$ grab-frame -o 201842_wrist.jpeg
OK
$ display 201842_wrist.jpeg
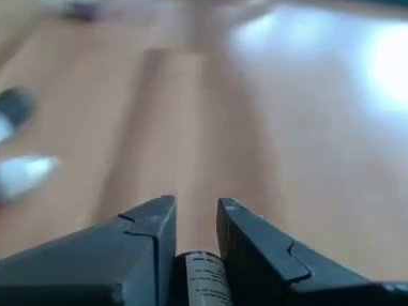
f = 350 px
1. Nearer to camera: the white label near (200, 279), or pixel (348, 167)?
The white label near (200, 279).
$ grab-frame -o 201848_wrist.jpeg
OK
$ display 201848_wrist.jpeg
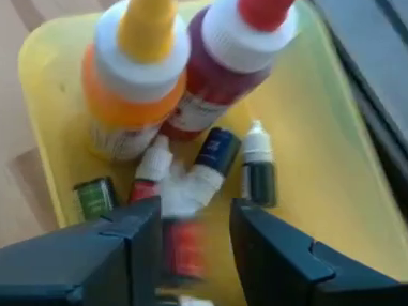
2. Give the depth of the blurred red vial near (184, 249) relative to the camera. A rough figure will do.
~16 centimeters.
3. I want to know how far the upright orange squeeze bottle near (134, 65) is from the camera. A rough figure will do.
~9 centimeters.
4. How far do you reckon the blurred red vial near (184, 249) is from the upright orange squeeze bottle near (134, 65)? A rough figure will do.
~10 centimeters.
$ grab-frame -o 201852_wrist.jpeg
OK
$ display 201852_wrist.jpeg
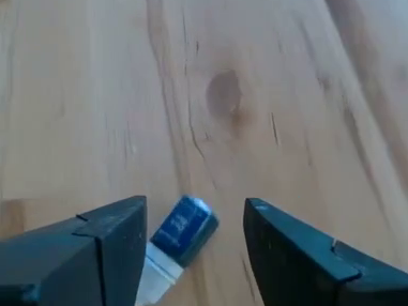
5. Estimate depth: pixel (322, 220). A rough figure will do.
~15 centimeters.
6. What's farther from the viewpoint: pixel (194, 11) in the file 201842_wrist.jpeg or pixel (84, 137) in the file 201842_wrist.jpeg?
Pixel (194, 11) in the file 201842_wrist.jpeg.
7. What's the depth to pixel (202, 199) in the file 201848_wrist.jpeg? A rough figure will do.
~17 centimeters.
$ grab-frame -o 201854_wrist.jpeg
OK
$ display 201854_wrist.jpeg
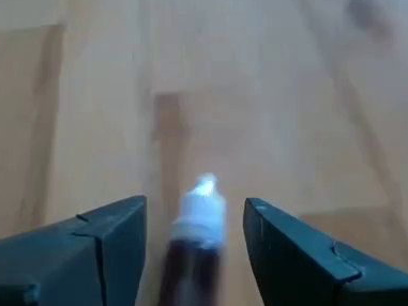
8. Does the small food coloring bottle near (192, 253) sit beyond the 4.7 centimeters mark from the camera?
Yep.
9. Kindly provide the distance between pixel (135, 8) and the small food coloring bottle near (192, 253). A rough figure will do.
~15 centimeters.
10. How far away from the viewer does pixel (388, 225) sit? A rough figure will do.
~14 centimeters.
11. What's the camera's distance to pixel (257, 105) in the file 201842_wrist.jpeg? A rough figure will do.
~26 centimeters.
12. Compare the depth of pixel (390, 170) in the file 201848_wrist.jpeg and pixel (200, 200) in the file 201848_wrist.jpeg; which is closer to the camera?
Pixel (200, 200) in the file 201848_wrist.jpeg.
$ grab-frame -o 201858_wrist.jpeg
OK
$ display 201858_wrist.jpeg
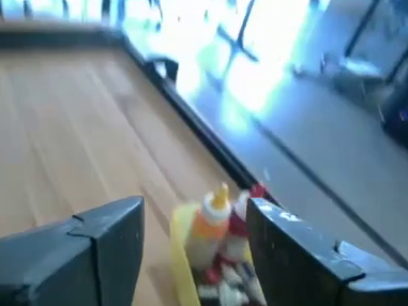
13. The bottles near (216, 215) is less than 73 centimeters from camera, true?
Yep.
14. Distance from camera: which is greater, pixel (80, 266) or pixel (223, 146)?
Pixel (223, 146).
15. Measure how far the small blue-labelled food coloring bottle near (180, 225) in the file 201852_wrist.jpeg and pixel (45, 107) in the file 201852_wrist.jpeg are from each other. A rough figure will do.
~10 centimeters.
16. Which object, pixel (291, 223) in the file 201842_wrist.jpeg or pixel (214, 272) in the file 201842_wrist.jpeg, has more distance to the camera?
Pixel (291, 223) in the file 201842_wrist.jpeg.
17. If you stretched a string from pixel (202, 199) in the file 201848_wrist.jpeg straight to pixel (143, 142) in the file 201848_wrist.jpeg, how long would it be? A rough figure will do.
~4 centimeters.
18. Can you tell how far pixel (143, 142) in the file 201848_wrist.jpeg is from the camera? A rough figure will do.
~15 centimeters.
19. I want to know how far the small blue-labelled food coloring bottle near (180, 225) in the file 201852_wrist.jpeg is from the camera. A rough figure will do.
~13 centimeters.
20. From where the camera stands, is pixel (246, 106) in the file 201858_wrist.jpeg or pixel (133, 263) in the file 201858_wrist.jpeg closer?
Pixel (133, 263) in the file 201858_wrist.jpeg.
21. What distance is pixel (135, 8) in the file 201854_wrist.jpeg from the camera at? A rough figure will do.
~20 centimeters.
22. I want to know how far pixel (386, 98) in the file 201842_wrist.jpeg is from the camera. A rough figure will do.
~31 centimeters.
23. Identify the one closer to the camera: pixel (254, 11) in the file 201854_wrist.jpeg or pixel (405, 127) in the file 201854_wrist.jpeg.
Pixel (405, 127) in the file 201854_wrist.jpeg.
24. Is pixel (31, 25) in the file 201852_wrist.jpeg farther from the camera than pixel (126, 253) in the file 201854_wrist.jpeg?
Yep.
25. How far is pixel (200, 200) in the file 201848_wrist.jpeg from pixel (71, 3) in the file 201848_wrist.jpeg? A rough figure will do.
~13 centimeters.
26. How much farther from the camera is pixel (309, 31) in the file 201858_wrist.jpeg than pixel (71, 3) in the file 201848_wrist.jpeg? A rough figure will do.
396 centimeters.
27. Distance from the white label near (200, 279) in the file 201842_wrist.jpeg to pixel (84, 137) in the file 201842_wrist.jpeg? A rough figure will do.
~14 centimeters.
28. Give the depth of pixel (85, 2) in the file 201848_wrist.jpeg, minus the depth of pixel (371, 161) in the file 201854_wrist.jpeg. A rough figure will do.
5 centimeters.
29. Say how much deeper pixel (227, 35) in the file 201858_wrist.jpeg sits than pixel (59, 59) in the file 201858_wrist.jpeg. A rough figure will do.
~287 centimeters.
